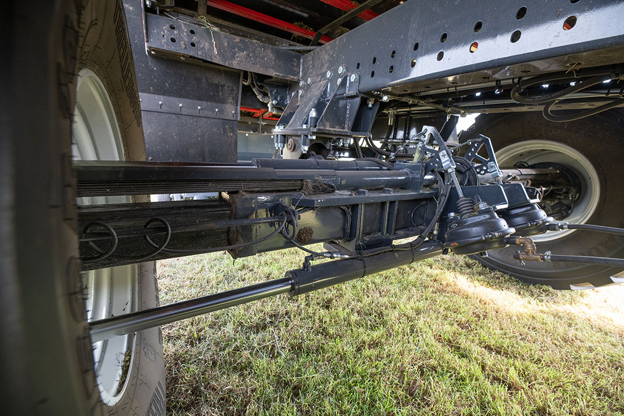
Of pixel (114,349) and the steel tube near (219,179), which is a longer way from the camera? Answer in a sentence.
Checking pixel (114,349) against the steel tube near (219,179), the farther from the camera turns out to be pixel (114,349).
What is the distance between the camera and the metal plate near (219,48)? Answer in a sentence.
The metal plate near (219,48) is at a depth of 160.7 centimetres.
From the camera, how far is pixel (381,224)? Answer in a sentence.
The image puts pixel (381,224) at a depth of 120.0 centimetres.
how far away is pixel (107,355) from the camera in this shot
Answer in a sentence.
The camera sees pixel (107,355) at a depth of 99.9 centimetres.
